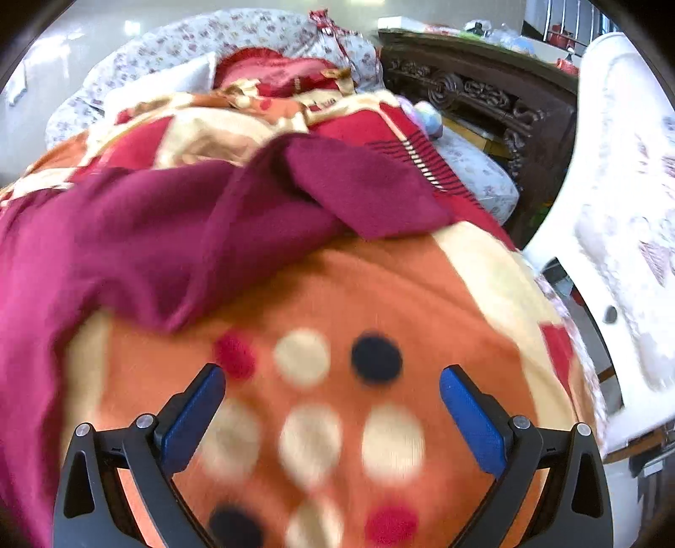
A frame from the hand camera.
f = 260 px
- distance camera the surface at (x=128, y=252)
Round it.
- 5 inches
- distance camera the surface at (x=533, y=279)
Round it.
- 8 inches
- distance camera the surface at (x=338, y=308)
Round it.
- 6 inches
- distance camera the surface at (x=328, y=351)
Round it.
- 6 inches
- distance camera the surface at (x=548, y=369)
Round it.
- 5 inches
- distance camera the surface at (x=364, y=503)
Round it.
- 4 inches
